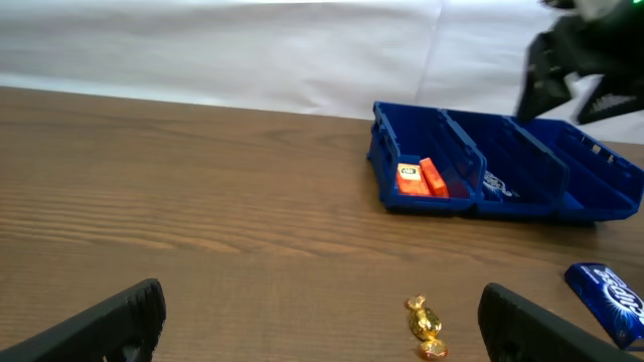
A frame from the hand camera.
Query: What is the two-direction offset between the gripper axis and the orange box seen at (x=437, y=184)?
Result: 0.143 metres to the right / 0.109 metres down
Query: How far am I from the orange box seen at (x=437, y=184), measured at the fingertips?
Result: 0.347 metres
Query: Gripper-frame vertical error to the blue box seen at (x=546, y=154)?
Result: 0.072 metres down
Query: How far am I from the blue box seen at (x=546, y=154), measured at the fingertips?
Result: 0.421 metres
